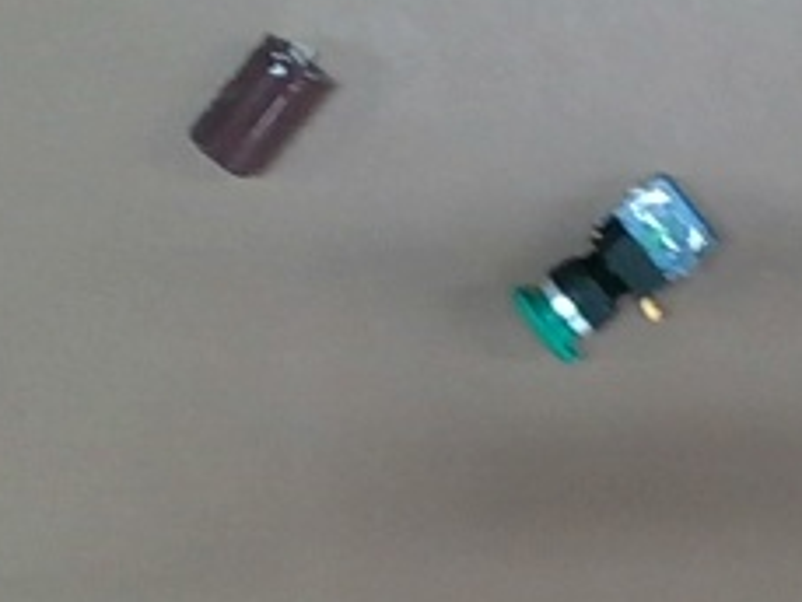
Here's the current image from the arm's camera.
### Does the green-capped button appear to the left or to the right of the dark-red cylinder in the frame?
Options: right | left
right

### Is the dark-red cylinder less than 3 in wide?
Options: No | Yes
Yes

